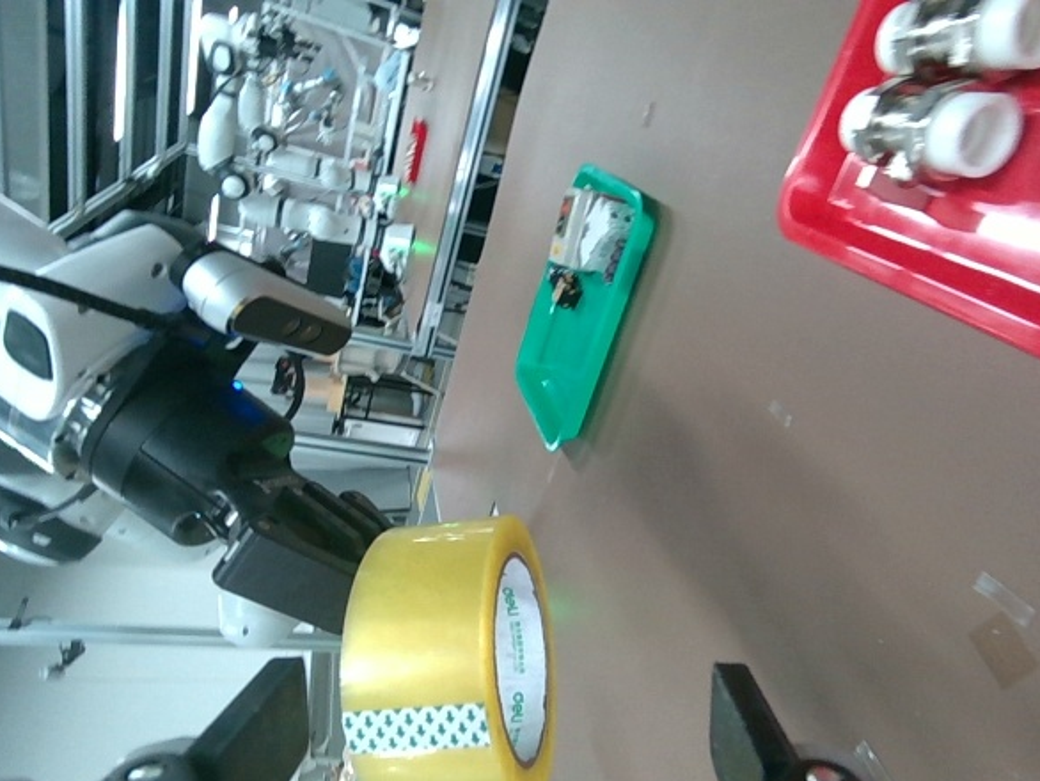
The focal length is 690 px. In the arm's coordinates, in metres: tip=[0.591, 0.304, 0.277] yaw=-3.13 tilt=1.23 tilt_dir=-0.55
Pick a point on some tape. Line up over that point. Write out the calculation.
Tape: pixel (444, 652)
Going straight down, the gripper lands: right of the image
Gap right in the image ≈ -0.081 m
Gap up in the image ≈ 0.014 m
Image right, in the arm's axes = (cos(yaw), sin(yaw)) = (cos(-3.13), sin(-3.13)) = (-1.000, -0.012)
Image up, in the arm's axes = (-sin(yaw), cos(yaw)) = (0.012, -1.000)
Move = gap right × image right + gap up × image up = -0.081 × (-1.000, -0.012) + 0.014 × (0.012, -1.000) = (0.081, -0.013) m
New position = tip + move = (0.591, 0.304) + (0.081, -0.013) = (0.672, 0.291) m
Distance to move = √(0.081² + (-0.013)²) = 0.082 m
Already lined up (within 0.02 m)? 0.082 ≥ 0.02, so no
